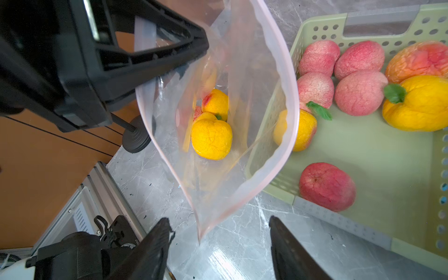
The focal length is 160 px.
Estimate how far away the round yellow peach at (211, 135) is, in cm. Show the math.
Real span ≈ 6.4 cm
Edges: (191, 132), (232, 139)
Span in the image = sqrt((232 - 191)^2 + (139 - 132)^2) = 42 px
Distance = focal length * real span / span in the image = 160 * 6.4 / 42 = 24.4 cm
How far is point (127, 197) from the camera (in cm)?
38.5
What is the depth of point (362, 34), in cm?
25.9
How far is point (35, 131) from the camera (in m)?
0.367
